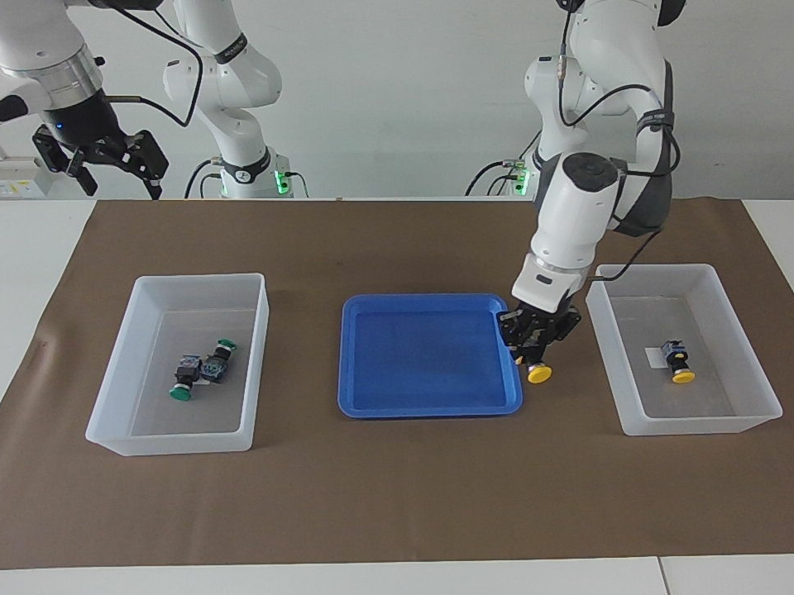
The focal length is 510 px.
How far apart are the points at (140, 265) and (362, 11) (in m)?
0.970
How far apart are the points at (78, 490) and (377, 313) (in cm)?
59.3
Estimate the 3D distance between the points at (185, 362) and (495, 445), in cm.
58.5
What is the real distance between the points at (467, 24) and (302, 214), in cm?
82.5
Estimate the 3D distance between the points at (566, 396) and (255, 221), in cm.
79.4
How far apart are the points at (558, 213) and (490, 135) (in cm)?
131.9
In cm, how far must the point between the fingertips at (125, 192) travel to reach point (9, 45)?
24.1
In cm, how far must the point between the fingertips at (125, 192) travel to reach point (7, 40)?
24.6
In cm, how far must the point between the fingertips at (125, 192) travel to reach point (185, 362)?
35.4
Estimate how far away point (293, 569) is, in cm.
77.3
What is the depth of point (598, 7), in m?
0.725
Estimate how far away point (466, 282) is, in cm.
110.3
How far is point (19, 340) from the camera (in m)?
0.990
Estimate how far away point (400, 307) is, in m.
1.045
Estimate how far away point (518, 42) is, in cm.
158.3
